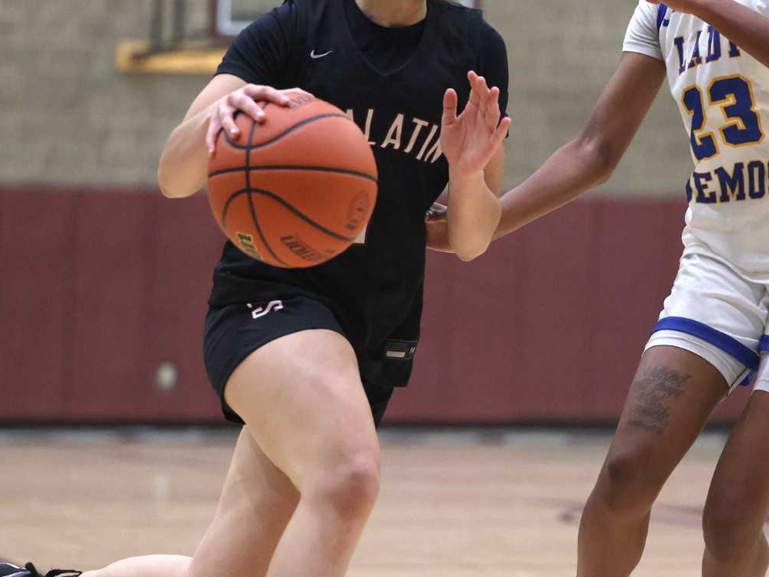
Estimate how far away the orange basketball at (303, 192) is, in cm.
603.1
